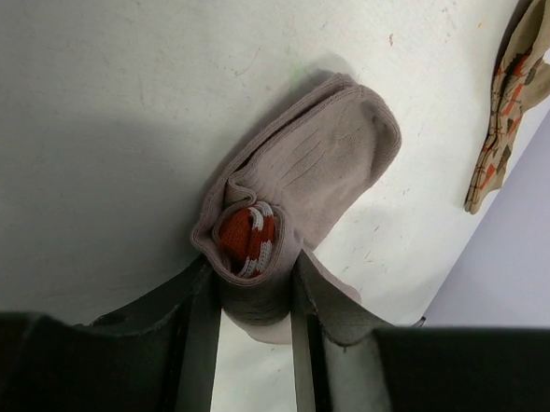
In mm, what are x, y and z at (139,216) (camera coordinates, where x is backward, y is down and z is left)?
(-116, 3, 43)

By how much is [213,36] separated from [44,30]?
0.043 meters

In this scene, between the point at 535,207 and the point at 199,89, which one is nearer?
the point at 199,89

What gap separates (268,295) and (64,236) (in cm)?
6.6

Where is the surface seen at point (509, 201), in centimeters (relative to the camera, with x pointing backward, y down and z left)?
(-67.5, -0.8, -43.5)

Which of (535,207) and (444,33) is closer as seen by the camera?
(444,33)

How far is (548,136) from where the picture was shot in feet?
2.093

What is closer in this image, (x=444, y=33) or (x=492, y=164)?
(x=444, y=33)

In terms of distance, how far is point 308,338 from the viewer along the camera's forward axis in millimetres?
74

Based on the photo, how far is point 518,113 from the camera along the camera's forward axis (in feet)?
1.264

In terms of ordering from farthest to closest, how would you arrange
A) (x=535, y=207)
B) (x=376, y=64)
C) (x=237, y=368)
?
1. (x=535, y=207)
2. (x=237, y=368)
3. (x=376, y=64)

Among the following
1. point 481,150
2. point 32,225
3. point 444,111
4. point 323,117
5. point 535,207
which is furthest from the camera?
point 535,207

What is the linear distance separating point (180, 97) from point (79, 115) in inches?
1.12

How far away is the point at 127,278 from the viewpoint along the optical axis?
0.125 metres

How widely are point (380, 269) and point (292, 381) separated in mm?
131

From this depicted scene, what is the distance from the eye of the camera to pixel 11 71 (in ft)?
0.244

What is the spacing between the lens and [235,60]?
11.3 centimetres

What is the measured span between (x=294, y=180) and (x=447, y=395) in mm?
124

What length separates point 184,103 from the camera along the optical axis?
0.107m

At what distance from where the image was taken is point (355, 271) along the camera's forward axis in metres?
0.296

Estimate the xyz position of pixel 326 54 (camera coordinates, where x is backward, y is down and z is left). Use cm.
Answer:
(-14.2, -5.9, -2.0)

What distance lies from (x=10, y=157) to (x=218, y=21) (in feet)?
0.208

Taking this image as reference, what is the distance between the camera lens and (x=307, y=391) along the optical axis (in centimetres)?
7.8
